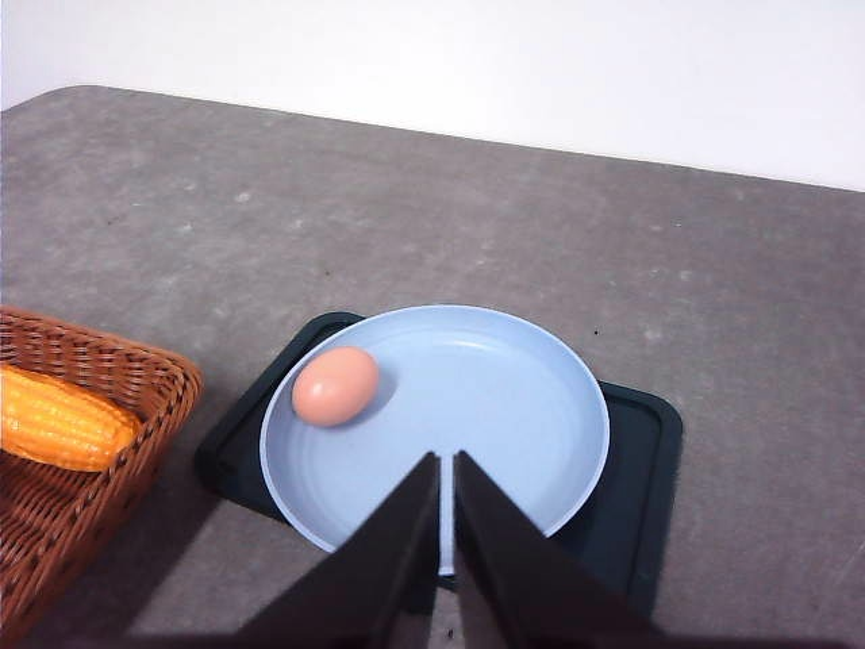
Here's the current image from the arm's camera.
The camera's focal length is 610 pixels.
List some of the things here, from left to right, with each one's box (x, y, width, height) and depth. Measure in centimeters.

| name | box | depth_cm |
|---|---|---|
| brown wicker basket | [0, 306, 201, 340] | 33.8 |
| yellow corn cob | [0, 364, 139, 108] | 33.4 |
| black tray | [195, 312, 488, 303] | 32.6 |
| light blue plate | [260, 306, 350, 246] | 39.8 |
| orange egg | [292, 346, 86, 81] | 35.8 |

